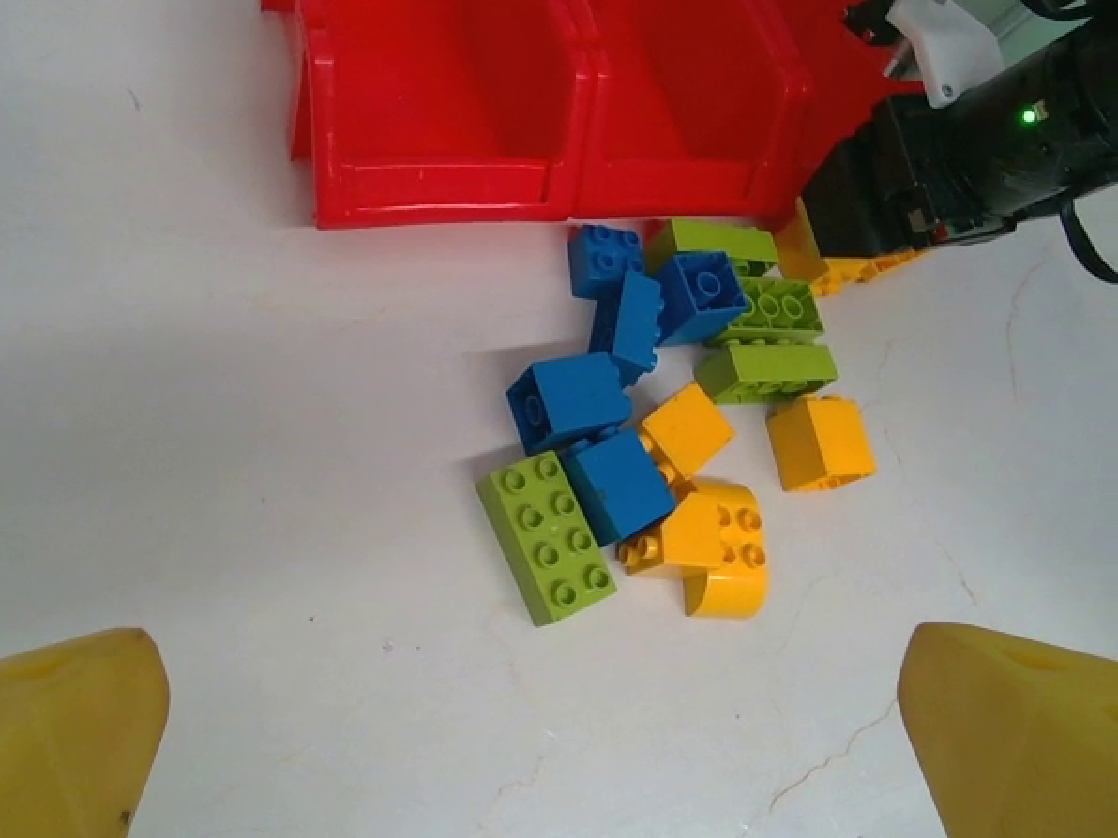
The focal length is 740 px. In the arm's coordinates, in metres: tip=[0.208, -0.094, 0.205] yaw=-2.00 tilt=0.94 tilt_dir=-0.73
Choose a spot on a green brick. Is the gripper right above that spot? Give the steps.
Green brick: at (528, 499)
Where the gripper would land: (324, 708)
Offset right in the picture ≈ 0.069 m
Offset up in the picture ≈ 0.077 m
Picture right, in the arm's axes = (cos(yaw), sin(yaw)) = (cos(-2.00), sin(-2.00)) = (-0.416, -0.909)
Picture up, in the arm's axes = (-sin(yaw), cos(yaw)) = (0.909, -0.416)
Move = offset right * picture right + offset up * picture up = 0.069 * (-0.416, -0.909) + 0.077 * (0.909, -0.416) = (0.041, -0.095) m
New position = tip + move = (0.208, -0.094) + (0.041, -0.095) = (0.249, -0.189) m
Distance to move = sqrt(0.041^2 + (-0.095)^2) = 0.103 m
Lined up (within 0.02 m)? 0.103 >= 0.02, so no
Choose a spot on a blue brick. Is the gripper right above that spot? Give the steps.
Blue brick: at (565, 400)
Where the gripper would land: (324, 708)
Offset right in the picture ≈ 0.082 m
Offset up in the picture ≈ 0.117 m
Picture right, in the arm's axes = (cos(yaw), sin(yaw)) = (cos(-2.00), sin(-2.00)) = (-0.416, -0.909)
Picture up, in the arm's axes = (-sin(yaw), cos(yaw)) = (0.909, -0.416)
Move = offset right * picture right + offset up * picture up = 0.082 * (-0.416, -0.909) + 0.117 * (0.909, -0.416) = (0.072, -0.123) m
New position = tip + move = (0.208, -0.094) + (0.072, -0.123) = (0.280, -0.217) m
Distance to move = sqrt(0.072^2 + (-0.123)^2) = 0.143 m
Lined up (within 0.02 m)? 0.143 >= 0.02, so no
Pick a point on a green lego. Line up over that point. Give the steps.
Green lego: at (681, 237)
Where the gripper would land: (324, 708)
Offset right in the picture ≈ 0.147 m
Offset up in the picture ≈ 0.212 m
Picture right, in the arm's axes = (cos(yaw), sin(yaw)) = (cos(-2.00), sin(-2.00)) = (-0.416, -0.909)
Picture up, in the arm's axes = (-sin(yaw), cos(yaw)) = (0.909, -0.416)
Move = offset right * picture right + offset up * picture up = 0.147 * (-0.416, -0.909) + 0.212 * (0.909, -0.416) = (0.132, -0.222) m
New position = tip + move = (0.208, -0.094) + (0.132, -0.222) = (0.340, -0.316) m
Distance to move = sqrt(0.132^2 + (-0.222)^2) = 0.258 m
Lined up before moving (within 0.02 m)? 0.258 >= 0.02, so no
